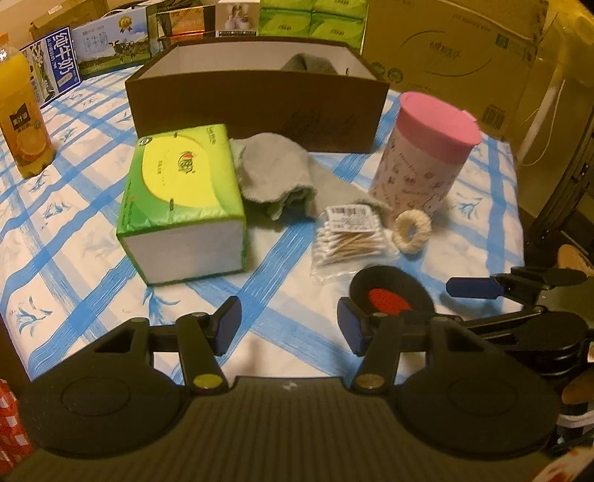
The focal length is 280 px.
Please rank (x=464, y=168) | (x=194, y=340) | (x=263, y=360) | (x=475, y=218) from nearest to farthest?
1. (x=194, y=340)
2. (x=263, y=360)
3. (x=475, y=218)
4. (x=464, y=168)

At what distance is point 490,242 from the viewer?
29.8 cm

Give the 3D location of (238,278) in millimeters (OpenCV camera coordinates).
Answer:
(-47, 40, 249)

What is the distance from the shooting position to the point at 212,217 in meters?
0.191

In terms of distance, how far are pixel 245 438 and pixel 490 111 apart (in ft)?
2.361

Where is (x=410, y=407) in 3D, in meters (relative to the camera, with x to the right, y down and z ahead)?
(0.026, 0.038, 0.047)

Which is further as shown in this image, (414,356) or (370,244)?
(370,244)

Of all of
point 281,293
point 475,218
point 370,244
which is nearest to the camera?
point 281,293

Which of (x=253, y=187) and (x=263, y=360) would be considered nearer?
(x=263, y=360)

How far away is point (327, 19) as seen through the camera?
521 millimetres

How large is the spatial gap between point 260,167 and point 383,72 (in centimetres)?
50.1

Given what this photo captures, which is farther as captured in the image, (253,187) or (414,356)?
(253,187)

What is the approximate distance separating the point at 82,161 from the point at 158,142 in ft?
0.790

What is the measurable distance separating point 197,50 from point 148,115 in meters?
0.245

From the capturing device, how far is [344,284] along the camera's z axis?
0.253 m

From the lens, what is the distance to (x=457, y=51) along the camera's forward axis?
42.2cm

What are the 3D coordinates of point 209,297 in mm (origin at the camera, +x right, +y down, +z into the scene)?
(-70, 55, 234)

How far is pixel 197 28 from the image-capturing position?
0.623m

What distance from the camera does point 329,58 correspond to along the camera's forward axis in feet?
1.555

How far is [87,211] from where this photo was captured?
0.283m

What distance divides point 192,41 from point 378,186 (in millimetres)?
458

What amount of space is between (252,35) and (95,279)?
702 millimetres

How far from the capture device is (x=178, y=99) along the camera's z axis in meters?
0.300
